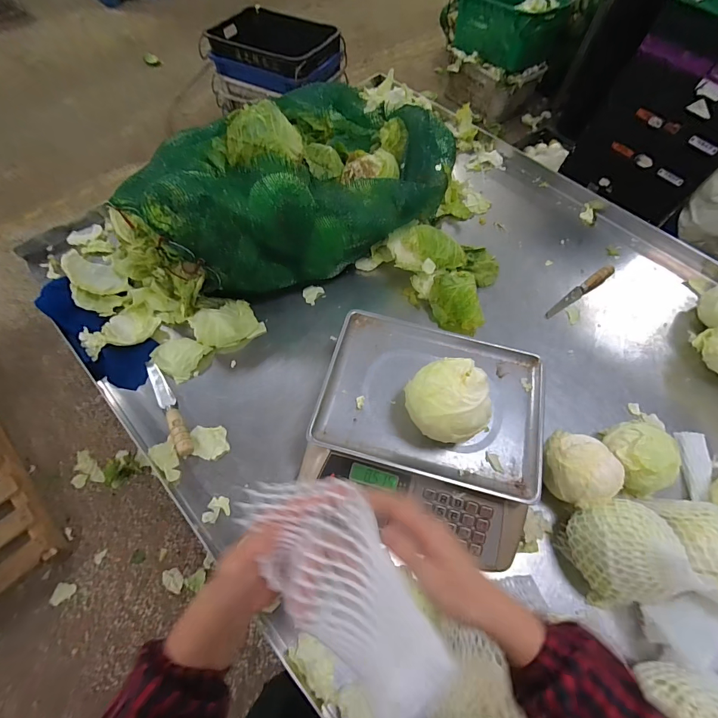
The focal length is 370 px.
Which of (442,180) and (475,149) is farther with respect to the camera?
(475,149)

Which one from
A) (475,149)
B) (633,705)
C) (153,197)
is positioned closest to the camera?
(633,705)

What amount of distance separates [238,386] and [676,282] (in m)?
0.986

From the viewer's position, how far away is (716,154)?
42.34 inches

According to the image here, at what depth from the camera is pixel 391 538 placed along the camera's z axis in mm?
314

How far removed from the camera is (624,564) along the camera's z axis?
0.472m

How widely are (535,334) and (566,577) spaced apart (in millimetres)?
429

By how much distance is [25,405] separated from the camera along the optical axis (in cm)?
120.6

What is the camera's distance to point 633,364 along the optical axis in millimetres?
730

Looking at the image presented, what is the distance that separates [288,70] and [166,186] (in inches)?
56.26

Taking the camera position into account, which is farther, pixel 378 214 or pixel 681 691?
pixel 378 214

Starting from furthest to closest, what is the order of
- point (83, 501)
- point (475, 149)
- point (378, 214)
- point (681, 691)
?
point (83, 501)
point (475, 149)
point (378, 214)
point (681, 691)

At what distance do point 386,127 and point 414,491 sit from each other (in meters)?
0.812

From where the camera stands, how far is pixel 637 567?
46.6cm

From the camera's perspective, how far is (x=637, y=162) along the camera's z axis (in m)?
1.216

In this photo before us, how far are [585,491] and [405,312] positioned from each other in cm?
43.7

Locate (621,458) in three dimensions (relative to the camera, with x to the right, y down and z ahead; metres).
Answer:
(0.407, 0.154, 0.569)

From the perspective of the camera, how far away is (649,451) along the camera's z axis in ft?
1.795

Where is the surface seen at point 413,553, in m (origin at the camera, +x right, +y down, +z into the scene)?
(0.046, 0.164, 0.309)

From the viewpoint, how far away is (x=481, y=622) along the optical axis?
0.291m

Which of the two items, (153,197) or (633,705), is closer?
(633,705)

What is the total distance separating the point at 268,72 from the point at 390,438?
6.114 feet

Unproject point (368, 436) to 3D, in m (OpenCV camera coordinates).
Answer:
(0.014, 0.115, 0.540)
